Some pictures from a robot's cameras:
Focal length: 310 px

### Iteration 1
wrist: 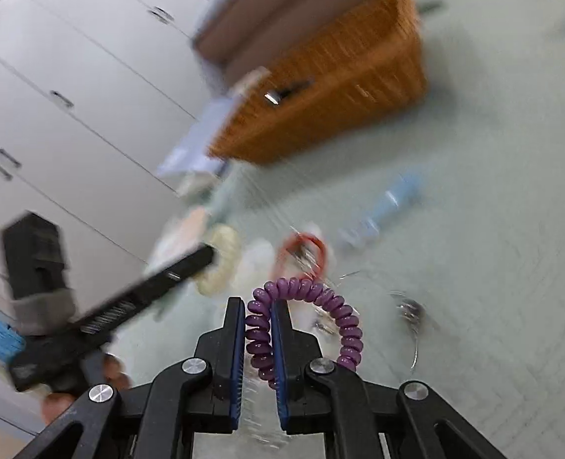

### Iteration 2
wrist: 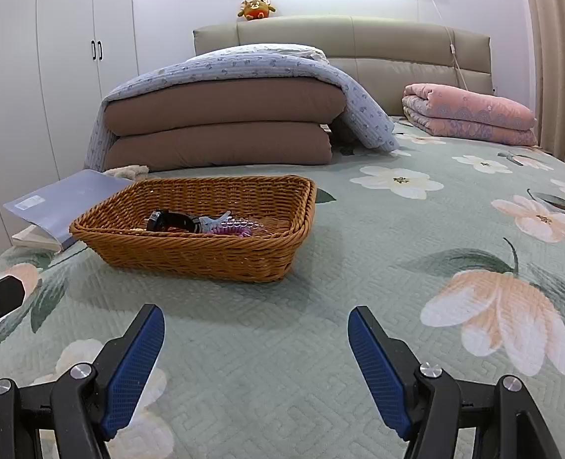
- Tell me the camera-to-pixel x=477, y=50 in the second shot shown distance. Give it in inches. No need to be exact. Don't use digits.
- fifty-four inches
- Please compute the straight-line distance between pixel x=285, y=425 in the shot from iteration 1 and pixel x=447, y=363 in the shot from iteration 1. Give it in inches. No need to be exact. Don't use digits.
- three inches
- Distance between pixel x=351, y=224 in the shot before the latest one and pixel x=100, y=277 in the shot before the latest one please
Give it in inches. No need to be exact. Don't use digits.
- forty-four inches
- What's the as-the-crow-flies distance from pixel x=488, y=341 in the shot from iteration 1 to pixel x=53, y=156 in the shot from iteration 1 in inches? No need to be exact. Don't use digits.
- fifty-three inches
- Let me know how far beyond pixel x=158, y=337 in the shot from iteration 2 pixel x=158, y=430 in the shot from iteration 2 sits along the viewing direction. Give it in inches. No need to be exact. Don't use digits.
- two inches
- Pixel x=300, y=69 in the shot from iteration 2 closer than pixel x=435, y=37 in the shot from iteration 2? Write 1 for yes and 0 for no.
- 1
